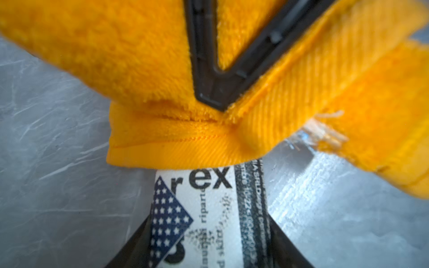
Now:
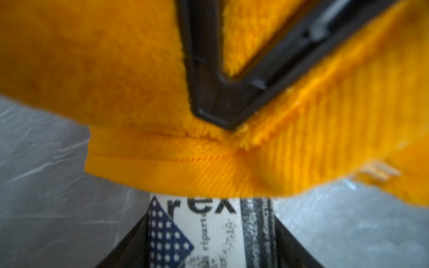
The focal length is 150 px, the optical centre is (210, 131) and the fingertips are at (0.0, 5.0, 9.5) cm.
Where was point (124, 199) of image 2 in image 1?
[136, 195]
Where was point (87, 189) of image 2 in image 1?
[104, 186]
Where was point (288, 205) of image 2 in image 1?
[278, 199]
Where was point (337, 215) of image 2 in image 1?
[323, 209]
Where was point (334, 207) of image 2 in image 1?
[321, 202]
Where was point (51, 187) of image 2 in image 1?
[73, 184]
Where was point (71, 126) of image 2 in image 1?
[92, 132]
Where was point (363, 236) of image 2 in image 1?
[348, 229]
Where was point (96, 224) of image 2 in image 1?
[111, 217]
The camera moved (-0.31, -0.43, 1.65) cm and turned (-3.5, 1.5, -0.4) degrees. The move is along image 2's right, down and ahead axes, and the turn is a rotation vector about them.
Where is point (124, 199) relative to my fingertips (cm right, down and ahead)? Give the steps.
In image 1: (136, 195)
Lens distortion: small
Without the rotation = (136, 195) rotated by (3.5, -1.5, 0.4) degrees = (132, 185)
Shift in y = 185 - 199 = -14 px
Pixels from centre = 185 - 131 = 54 px
Depth = (focal length × move down - pixels from centre × move ahead) / shift = (150 × (-0.43) - 54 × 1.65) / (-14) = (-64.5 - 89.1) / (-14) = -153.6 / (-14) = 11.0 cm
Right of the camera ≈ -6.3 cm
Down from the camera ≈ 4.7 cm
From the fingertips = (right, down, depth) - fingertips = (-6.3, 4.7, 11.0) - (0.0, 5.0, 9.5) = (-6.3, -0.3, 1.5) cm
Between the fingers? no
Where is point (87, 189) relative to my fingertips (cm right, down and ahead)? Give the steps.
In image 1: (104, 186)
Lens distortion: small
Without the rotation = (104, 186) rotated by (3.5, -1.5, 0.4) degrees = (100, 176)
Shift in x = 100 - 87 = 13 px
Pixels from centre = 100 - 210 = -110 px
Depth = (focal length × move right - pixels from centre × move ahead) / shift = (150 × (-0.31) - (-110) × 1.65) / 13 = (-46.5 - (-181.5)) / 13 = 135 / 13 = 10.4 cm
Right of the camera ≈ -8.5 cm
Down from the camera ≈ 3.8 cm
From the fingertips = (right, down, depth) - fingertips = (-8.5, 3.8, 10.4) - (0.0, 5.0, 9.5) = (-8.5, -1.2, 0.9) cm
Between the fingers? no
